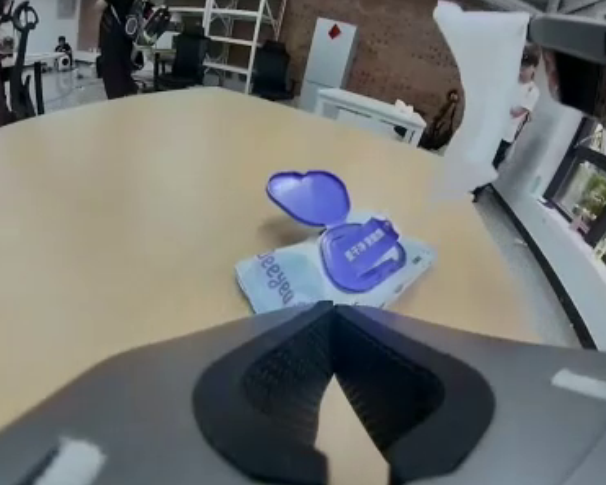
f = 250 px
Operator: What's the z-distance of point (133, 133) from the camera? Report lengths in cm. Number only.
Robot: 44.3
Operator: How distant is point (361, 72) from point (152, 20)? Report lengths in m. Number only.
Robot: 2.886
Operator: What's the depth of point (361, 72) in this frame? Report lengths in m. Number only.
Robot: 3.072
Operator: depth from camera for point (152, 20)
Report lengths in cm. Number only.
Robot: 146.0
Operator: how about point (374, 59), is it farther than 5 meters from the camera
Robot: no
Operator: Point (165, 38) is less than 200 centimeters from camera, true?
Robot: no
